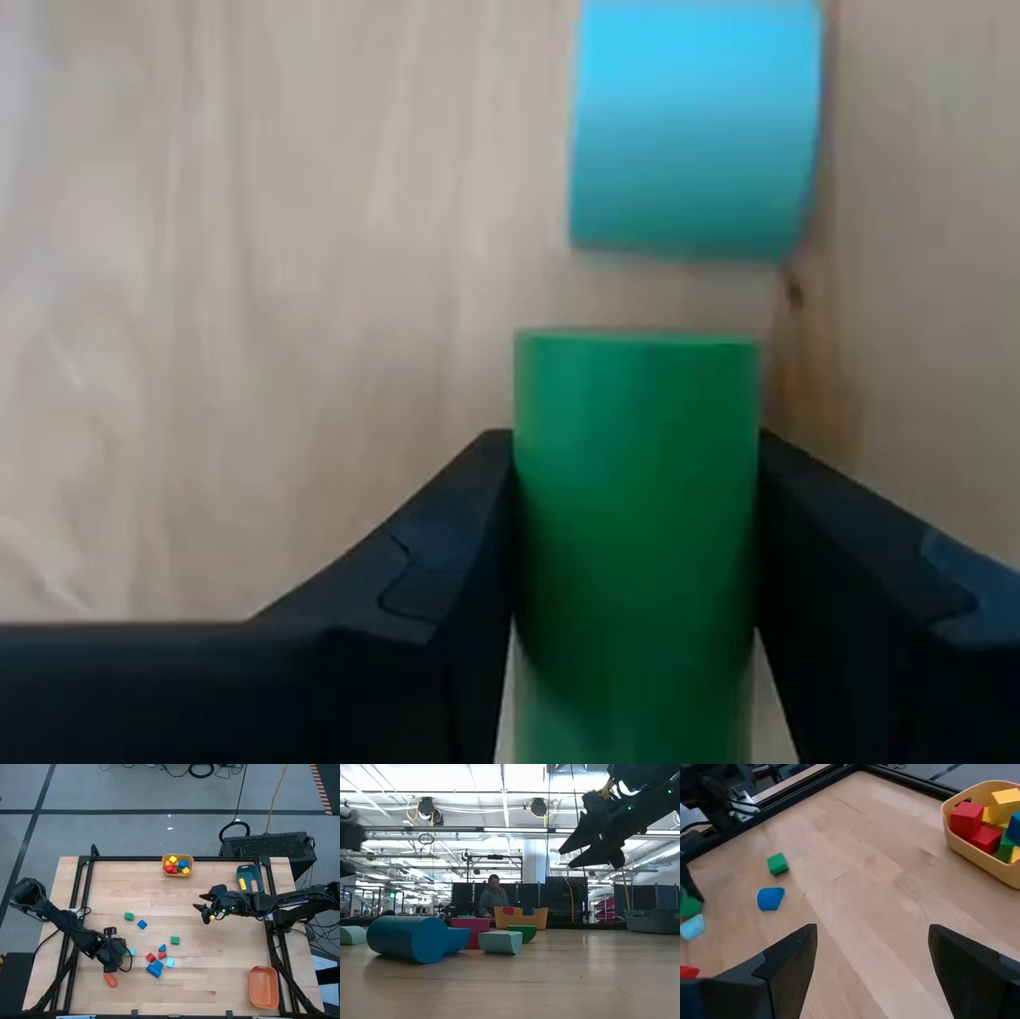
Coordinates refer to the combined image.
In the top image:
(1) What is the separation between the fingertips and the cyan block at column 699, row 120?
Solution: 4.9 cm.
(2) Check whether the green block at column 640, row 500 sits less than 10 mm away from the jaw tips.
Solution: No.
